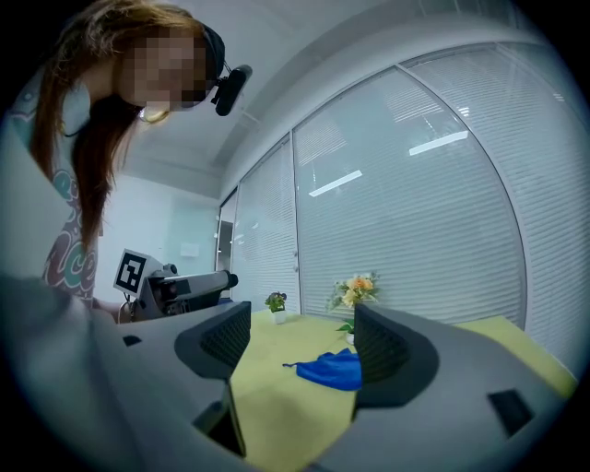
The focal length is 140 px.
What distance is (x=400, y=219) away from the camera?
1.659 feet

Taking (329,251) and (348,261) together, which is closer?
(348,261)

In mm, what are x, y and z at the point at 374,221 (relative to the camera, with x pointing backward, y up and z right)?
(-581, 64, 347)

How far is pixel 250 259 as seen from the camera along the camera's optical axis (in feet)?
4.163

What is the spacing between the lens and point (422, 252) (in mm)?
432

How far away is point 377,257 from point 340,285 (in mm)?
202

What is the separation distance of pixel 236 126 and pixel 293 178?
2.035m

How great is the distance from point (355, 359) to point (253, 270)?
1.085 metres

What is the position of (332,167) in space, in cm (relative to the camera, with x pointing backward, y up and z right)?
(-78.8, 41.9, 21.0)

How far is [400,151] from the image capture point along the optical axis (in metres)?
0.516

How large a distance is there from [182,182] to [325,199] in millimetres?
2656

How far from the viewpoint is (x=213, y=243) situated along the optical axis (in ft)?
7.253

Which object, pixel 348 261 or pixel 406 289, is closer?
pixel 406 289

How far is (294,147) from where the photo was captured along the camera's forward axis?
1089 millimetres

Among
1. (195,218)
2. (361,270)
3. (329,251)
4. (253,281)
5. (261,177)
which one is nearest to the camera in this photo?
(361,270)

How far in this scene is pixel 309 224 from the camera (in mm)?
843

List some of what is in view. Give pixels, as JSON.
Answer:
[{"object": "towel", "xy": [328, 370]}]

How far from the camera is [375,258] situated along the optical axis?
557 mm
